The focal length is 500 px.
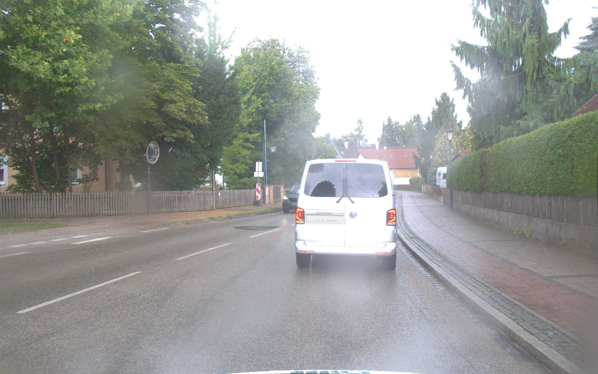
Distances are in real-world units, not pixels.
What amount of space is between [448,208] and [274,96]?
69.9 feet

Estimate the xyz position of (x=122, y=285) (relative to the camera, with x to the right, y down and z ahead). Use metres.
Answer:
(-2.75, 1.46, 7.61)

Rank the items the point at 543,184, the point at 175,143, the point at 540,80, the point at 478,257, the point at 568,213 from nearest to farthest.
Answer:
1. the point at 478,257
2. the point at 568,213
3. the point at 543,184
4. the point at 540,80
5. the point at 175,143

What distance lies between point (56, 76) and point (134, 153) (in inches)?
331

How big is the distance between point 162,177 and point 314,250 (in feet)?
54.6

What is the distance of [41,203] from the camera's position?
66.3 feet

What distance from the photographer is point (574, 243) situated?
10.5m

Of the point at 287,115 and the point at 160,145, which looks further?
the point at 287,115

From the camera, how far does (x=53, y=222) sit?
62.5 feet

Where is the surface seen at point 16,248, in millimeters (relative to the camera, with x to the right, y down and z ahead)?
(-6870, 1465, 12005)

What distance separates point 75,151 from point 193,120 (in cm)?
550

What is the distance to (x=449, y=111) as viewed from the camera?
2169 inches

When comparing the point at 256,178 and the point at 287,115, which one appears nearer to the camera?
the point at 256,178

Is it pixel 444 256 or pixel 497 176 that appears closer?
pixel 444 256

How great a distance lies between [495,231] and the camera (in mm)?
14306

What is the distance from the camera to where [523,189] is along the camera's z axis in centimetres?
1371

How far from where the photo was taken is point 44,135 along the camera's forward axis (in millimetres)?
22632

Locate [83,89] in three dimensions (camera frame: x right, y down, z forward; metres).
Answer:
(-6.08, -2.47, 13.86)

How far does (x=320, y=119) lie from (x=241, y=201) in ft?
80.6

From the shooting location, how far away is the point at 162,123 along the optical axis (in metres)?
20.4

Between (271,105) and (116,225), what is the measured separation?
86.2ft

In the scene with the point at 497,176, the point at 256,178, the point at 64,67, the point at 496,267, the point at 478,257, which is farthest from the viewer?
the point at 256,178

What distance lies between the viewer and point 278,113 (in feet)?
141
